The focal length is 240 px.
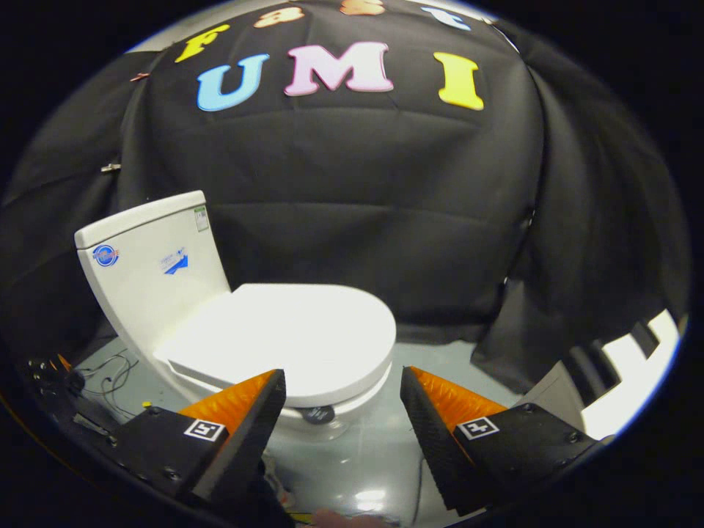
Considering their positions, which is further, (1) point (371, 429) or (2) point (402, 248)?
(2) point (402, 248)

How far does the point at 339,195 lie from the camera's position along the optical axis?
778 mm

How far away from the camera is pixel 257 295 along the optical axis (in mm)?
523

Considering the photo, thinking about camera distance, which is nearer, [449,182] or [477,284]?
[449,182]

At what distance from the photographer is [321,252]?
865 millimetres

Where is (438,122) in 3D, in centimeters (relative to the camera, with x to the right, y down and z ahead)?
(29.9, -56.1, 64.9)

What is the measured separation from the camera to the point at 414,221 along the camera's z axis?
0.79m

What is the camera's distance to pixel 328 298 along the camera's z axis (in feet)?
1.54

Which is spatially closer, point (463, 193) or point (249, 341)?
point (249, 341)

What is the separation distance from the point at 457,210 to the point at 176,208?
0.84m

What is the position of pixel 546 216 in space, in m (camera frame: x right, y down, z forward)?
(0.724, -0.211, 0.660)

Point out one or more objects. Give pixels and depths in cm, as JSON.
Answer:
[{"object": "closed lid", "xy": [304, 333], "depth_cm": 37.7}, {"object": "tank", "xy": [153, 257], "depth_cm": 37.9}]

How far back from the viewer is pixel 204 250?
0.55m

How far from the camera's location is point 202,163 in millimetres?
741

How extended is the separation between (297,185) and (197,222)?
37.4 cm

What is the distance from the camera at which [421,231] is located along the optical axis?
80.5 cm

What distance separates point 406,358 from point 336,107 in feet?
3.61

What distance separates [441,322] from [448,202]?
563 millimetres
